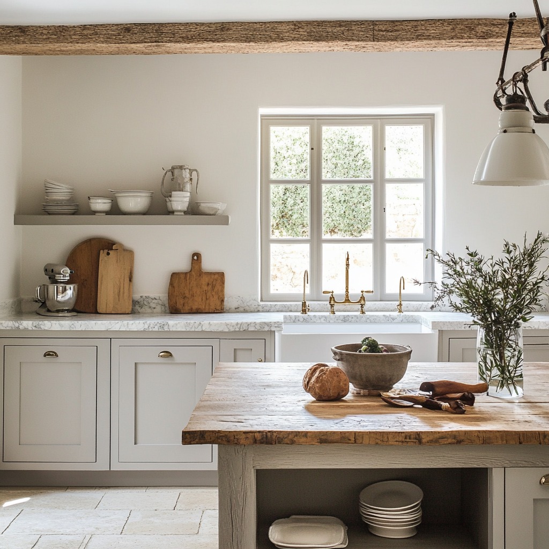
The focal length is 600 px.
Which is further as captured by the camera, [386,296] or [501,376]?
[386,296]

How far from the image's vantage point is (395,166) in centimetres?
429

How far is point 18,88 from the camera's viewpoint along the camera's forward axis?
398 centimetres

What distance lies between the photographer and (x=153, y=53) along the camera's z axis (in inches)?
138

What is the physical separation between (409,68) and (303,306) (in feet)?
5.82

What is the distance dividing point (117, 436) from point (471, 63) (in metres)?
3.32

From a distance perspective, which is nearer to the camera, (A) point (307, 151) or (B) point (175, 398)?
(B) point (175, 398)

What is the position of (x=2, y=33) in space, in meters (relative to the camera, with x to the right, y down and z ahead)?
(-1.53, -1.35, 3.35)

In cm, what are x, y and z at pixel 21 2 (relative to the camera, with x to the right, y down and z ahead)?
(-130, -139, 305)

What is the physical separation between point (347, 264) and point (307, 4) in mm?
1718

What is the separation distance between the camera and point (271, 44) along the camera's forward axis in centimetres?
334

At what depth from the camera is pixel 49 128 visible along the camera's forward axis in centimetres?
404

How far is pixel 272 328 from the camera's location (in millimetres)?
3471

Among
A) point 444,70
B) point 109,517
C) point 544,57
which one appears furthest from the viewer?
point 444,70

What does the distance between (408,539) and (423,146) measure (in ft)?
10.2

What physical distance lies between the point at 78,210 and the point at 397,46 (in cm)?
231

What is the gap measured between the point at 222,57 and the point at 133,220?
4.19ft

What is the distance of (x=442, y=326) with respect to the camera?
3492mm

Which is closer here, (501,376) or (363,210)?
(501,376)

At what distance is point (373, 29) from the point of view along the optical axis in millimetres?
3293

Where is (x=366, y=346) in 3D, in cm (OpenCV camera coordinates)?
(30, 23, 192)

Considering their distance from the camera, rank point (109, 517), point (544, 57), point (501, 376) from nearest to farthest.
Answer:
point (544, 57), point (501, 376), point (109, 517)

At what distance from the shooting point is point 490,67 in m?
4.05
